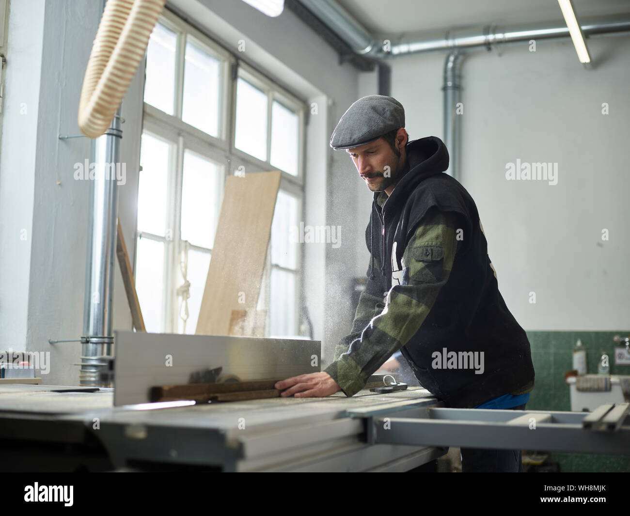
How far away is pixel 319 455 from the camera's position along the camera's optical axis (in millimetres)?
958

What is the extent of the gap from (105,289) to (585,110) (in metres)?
4.24

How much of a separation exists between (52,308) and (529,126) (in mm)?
4171

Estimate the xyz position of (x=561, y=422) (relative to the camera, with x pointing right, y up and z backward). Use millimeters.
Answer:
(456, -304, -1237)

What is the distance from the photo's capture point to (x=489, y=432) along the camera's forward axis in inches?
39.6

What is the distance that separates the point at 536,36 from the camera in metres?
5.23

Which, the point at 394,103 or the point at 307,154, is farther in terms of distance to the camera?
the point at 307,154

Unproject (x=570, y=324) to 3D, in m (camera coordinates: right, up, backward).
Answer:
(2.02, -0.53, -5.31)

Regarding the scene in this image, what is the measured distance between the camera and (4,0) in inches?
120

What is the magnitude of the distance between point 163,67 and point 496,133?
291 cm

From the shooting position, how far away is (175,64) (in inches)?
170

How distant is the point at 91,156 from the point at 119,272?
2.15ft

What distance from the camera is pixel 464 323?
4.96ft

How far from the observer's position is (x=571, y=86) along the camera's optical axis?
5523 mm

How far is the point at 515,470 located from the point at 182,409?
870mm

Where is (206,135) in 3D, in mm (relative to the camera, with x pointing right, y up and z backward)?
(-740, 834, -4559)

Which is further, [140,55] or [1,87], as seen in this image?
[1,87]

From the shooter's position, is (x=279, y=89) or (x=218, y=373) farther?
(x=279, y=89)

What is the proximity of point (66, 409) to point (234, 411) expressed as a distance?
255 millimetres

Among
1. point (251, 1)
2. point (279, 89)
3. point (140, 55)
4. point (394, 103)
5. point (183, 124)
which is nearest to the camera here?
point (140, 55)

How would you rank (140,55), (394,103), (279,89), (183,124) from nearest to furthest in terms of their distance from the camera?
(140,55), (394,103), (183,124), (279,89)

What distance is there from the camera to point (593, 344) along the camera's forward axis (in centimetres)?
521

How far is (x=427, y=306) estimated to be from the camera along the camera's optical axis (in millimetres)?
1365
